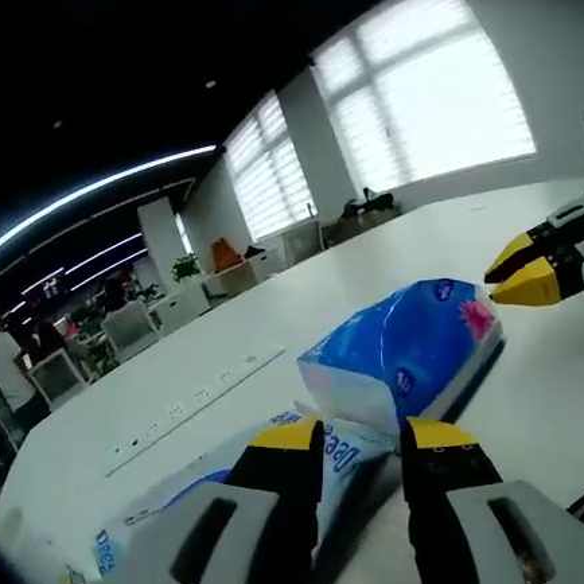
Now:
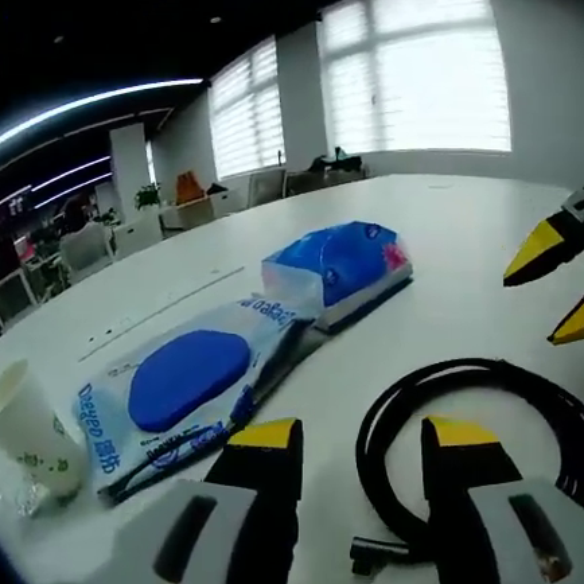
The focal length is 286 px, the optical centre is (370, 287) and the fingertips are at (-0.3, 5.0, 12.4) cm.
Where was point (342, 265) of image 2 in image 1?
[414, 358]
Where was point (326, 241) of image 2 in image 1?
[386, 318]
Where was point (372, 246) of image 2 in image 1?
[446, 311]
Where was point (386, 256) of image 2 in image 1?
[468, 320]
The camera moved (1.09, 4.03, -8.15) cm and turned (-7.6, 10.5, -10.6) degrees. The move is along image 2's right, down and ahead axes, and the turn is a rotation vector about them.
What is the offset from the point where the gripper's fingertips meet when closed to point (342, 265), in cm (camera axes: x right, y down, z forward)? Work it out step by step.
In image 1: (414, 358)
Lens distortion: small
Without the rotation = (414, 358) rotated by (7.6, -10.5, 10.6) degrees = (351, 320)
Parallax in y = 320 − 265 = 55 px
Pixels from centre = 320 − 287 = 33 px
Depth = (focal length × move down − pixels from centre × move ahead) / parallax = (286 × 4.03 − 33 × (-8.15)) / 55 = (1152.58 − (-268.95)) / 55 = 1421.53 / 55 = 25.8 cm
Right of the camera = (x − centre x) × depth / focal length = (342 − 370) × 25.8 / 286 = -2.5 cm
Down from the camera = (y − centre y) × depth / focal length = (265 − 287) × 25.8 / 286 = -2.0 cm
From the fingertips = (right, down, depth) − fingertips = (-2.5, -2.0, 25.8) − (-0.3, 5.0, 12.4) = (-2.2, -7.0, 13.4) cm
Between the fingers? no
